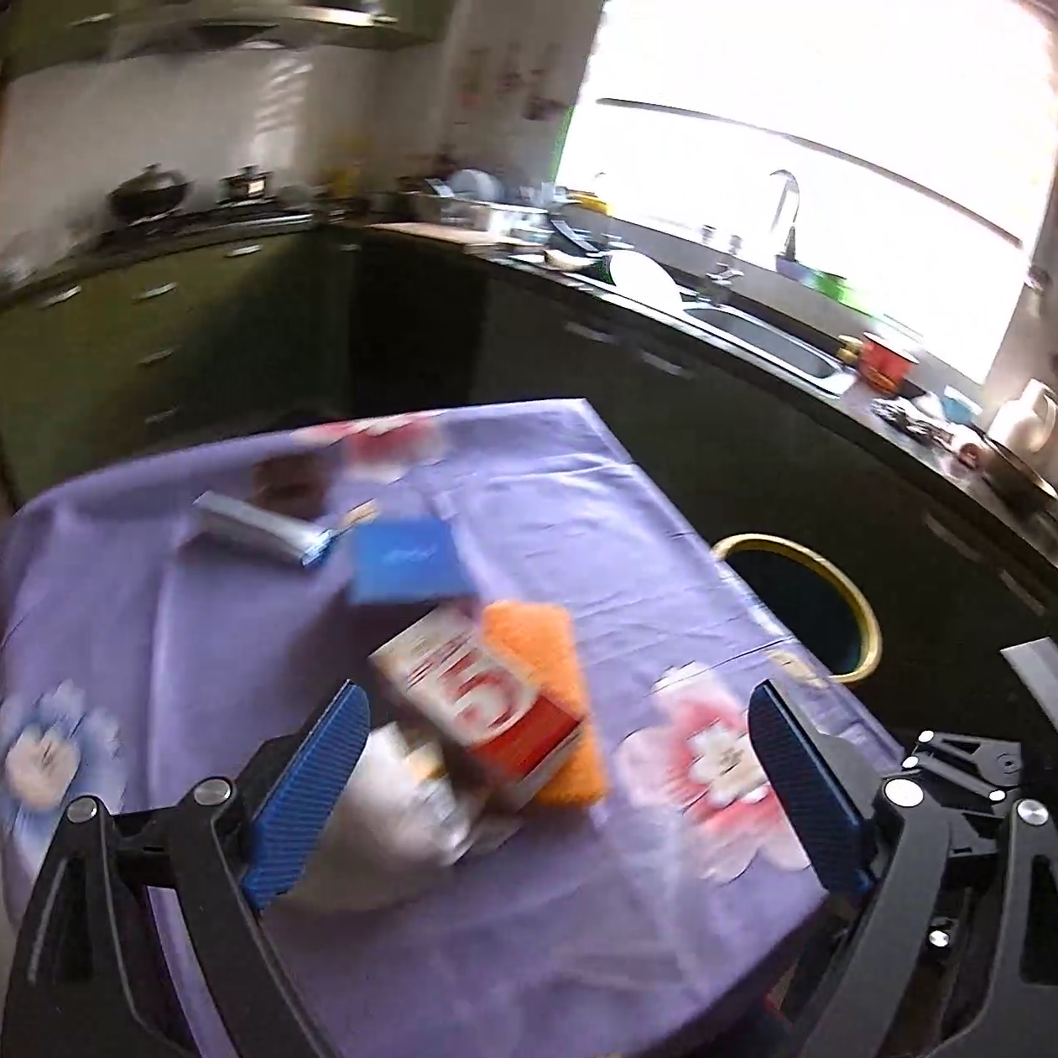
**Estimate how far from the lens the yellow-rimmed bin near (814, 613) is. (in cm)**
About 61.9 centimeters.

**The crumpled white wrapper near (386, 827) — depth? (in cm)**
About 18.9 centimeters.

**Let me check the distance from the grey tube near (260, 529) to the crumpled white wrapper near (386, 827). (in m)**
About 0.262 meters.

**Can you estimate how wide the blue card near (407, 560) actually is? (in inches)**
About 2.7 inches.

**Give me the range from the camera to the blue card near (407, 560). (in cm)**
About 31.7 centimeters.

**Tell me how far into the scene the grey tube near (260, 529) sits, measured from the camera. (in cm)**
About 35.2 centimeters.

